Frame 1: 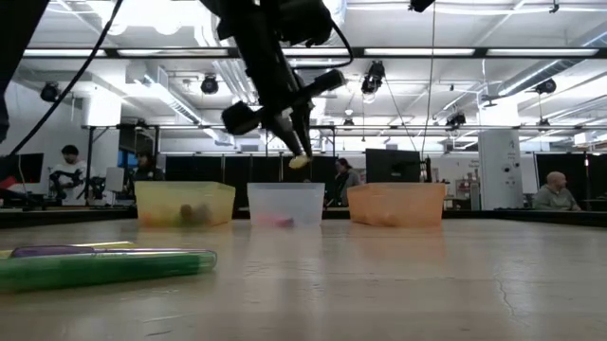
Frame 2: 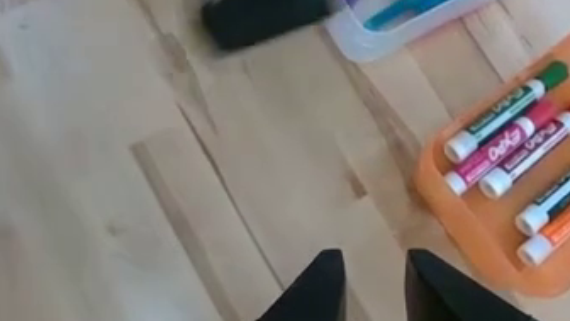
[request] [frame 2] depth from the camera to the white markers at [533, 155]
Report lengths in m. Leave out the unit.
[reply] 0.394
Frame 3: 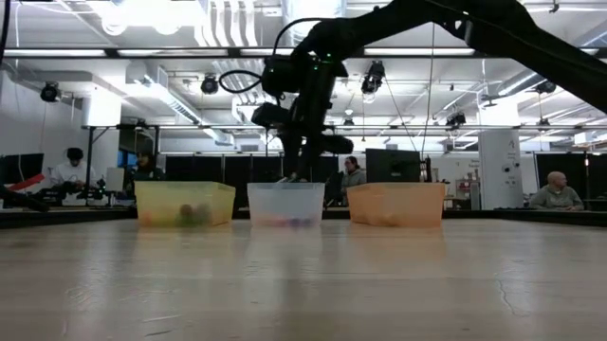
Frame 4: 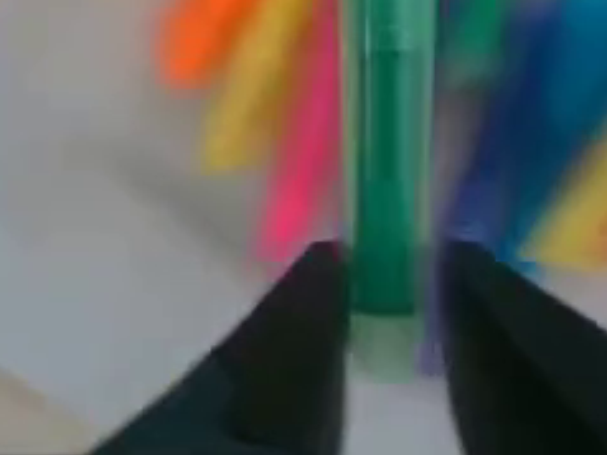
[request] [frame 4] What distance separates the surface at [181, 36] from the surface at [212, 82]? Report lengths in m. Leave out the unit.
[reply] 0.013
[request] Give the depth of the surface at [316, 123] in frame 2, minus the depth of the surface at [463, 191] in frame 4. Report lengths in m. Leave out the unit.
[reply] 0.228
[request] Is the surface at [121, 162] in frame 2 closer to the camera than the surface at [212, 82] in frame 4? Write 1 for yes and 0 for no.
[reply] 0
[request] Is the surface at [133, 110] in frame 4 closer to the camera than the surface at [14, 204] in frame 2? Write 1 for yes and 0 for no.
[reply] 1
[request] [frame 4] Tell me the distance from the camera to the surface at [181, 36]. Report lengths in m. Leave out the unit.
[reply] 0.183
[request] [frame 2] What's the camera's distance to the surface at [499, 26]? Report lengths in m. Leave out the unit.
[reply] 0.440
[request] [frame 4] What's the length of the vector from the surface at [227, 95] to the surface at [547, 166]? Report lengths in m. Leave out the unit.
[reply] 0.071
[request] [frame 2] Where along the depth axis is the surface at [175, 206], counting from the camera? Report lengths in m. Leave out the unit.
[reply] 0.387
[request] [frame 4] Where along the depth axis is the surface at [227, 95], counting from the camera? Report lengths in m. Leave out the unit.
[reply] 0.184
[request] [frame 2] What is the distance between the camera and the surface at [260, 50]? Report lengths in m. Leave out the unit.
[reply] 0.421
